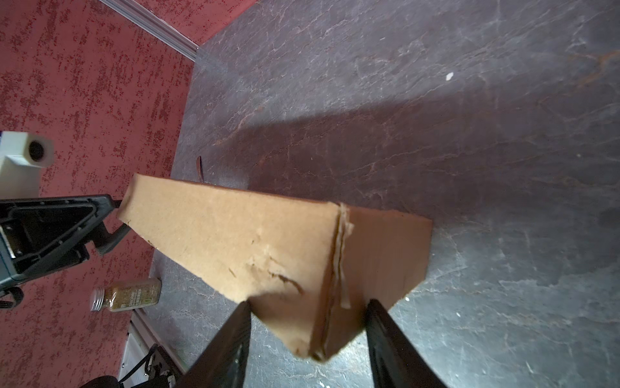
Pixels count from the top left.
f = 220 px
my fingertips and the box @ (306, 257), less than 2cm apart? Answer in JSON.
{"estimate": false}
